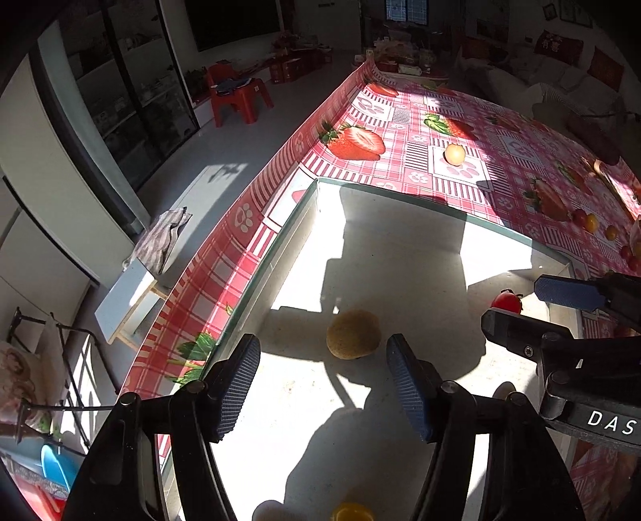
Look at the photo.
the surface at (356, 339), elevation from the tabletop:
2.6 centimetres.
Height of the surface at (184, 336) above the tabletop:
3.0 centimetres.
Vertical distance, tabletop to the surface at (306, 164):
2.0 centimetres.
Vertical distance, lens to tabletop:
14.2 centimetres.
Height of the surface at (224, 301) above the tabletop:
1.9 centimetres.
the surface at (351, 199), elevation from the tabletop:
2.9 centimetres.
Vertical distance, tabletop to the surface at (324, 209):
1.9 centimetres.
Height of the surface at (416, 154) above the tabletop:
0.0 centimetres.
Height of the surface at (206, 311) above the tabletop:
2.4 centimetres.
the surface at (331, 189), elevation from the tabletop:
3.4 centimetres.
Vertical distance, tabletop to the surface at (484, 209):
0.0 centimetres.
